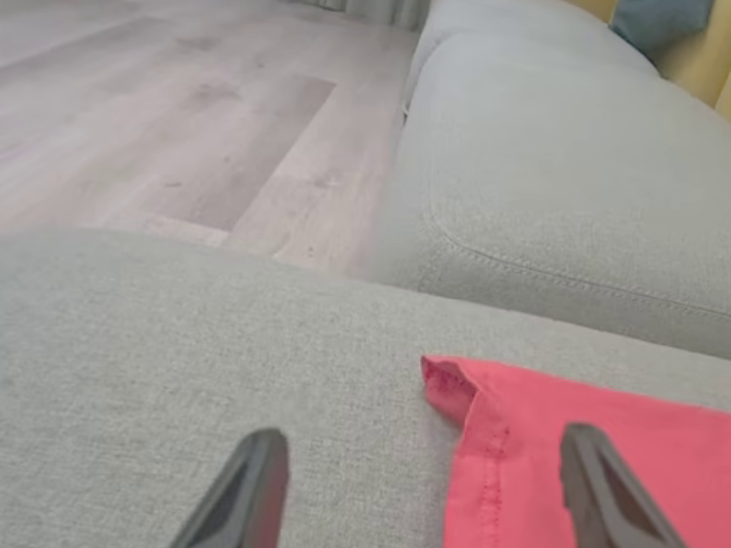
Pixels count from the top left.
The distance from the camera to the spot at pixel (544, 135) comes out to 80cm.
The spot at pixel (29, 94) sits 170cm from the camera.
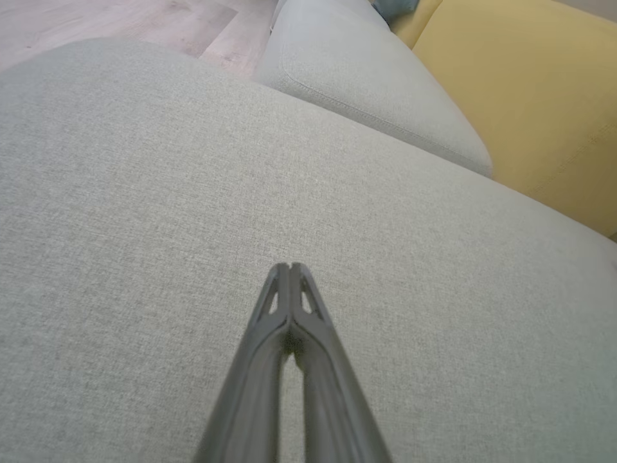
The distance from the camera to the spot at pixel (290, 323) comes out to 8cm.
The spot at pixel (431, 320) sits 24cm from the camera.
